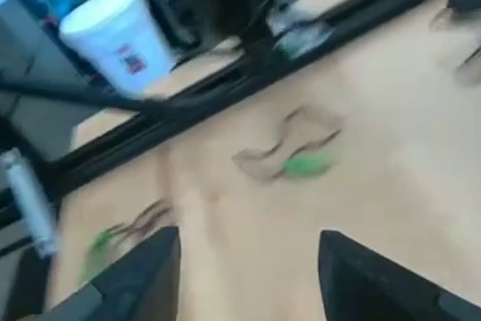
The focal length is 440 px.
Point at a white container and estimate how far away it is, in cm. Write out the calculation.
Pixel: (110, 30)
Opposite edges: (90, 61), (153, 21)
Size in the image = √((153 − 90)² + (61 − 21)²) = 75 px
True size ≈ 39.3 cm
Depth = focal length × true size ÷ size in the image = 440 × 39.3 ÷ 75 = 230.6 cm
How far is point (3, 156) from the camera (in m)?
0.608
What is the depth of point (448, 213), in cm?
36.0
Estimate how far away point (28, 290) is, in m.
1.995
